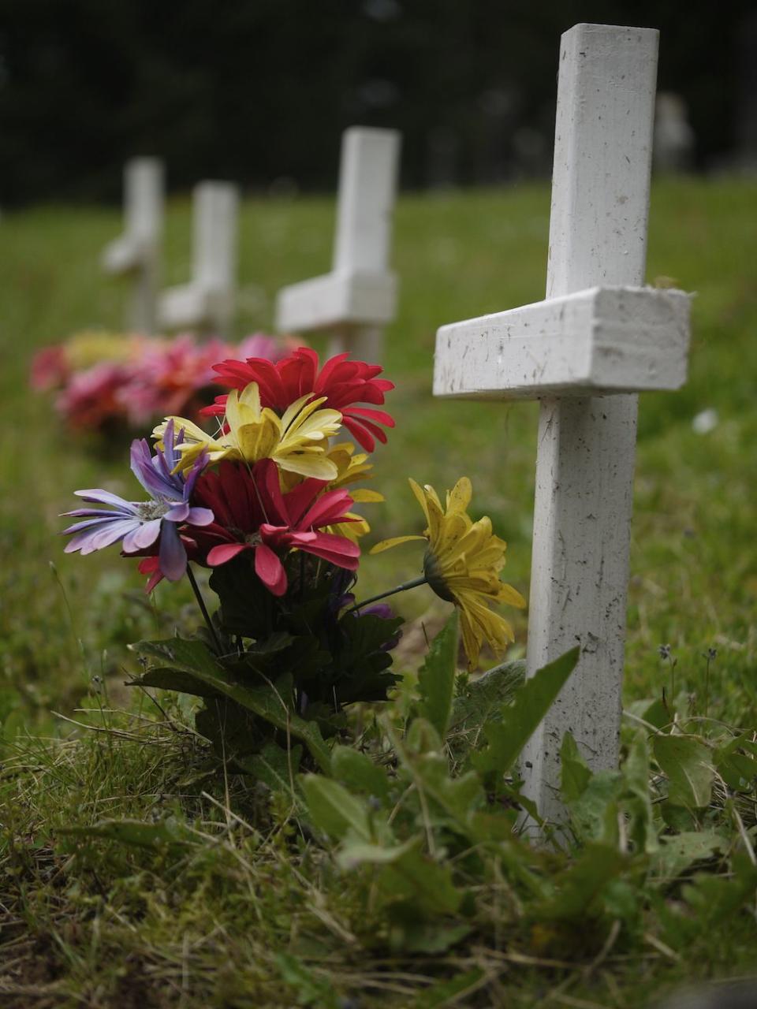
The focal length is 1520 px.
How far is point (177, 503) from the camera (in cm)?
100.5
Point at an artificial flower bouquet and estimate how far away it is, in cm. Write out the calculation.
Pixel: (287, 553)
Endpoints: (230, 359), (327, 763)
Apparent size = √((327 − 230)² + (763 − 359)²) = 415 px
True size ≈ 28.9 cm
Depth = focal length × true size / apparent size = 1520 × 28.9 / 415 = 105.9 cm
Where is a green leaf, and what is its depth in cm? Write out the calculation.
Pixel: (240, 692)
Endpoints: (139, 642), (329, 753)
Apparent size = √((329 − 139)² + (753 − 642)²) = 220 px
True size ≈ 15.0 cm
Depth = focal length × true size / apparent size = 1520 × 15.0 / 220 = 103.6 cm
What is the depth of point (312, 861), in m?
0.966
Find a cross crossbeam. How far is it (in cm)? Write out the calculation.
Pixel: (569, 346)
Endpoints: (436, 364), (687, 332)
Apparent size = √((687 − 436)² + (364 − 332)²) = 253 px
True size ≈ 15.8 cm
Depth = focal length × true size / apparent size = 1520 × 15.8 / 253 = 94.9 cm
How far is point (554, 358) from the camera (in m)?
0.973
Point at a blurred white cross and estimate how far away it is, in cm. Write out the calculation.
Pixel: (354, 253)
Endpoints: (330, 354), (381, 130)
Apparent size = √((381 − 330)² + (354 − 130)²) = 230 px
True size ≈ 28.8 cm
Depth = focal length × true size / apparent size = 1520 × 28.8 / 230 = 190.3 cm
